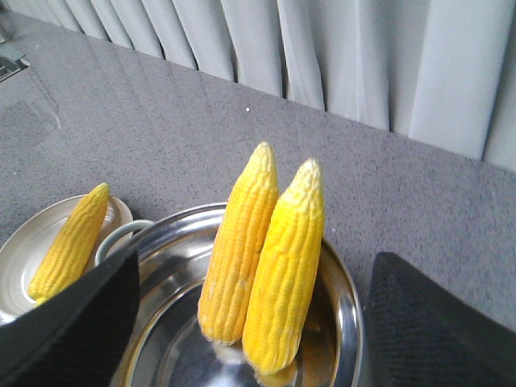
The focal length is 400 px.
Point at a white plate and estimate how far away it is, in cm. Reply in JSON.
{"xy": [24, 250], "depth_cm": 57.0}
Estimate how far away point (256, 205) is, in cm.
31.7
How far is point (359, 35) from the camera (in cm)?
51.4
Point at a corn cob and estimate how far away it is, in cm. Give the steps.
Location: (63, 264)
Opposite edges: (57, 235), (89, 254)
Size in pixels = √((89 - 57)² + (254 - 235)²) = 37 px
Real size ≈ 4.9 cm
Distance from the camera = focal length · real size / size in pixels = 400 · 4.9 / 37 = 53.0 cm
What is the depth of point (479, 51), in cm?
43.3
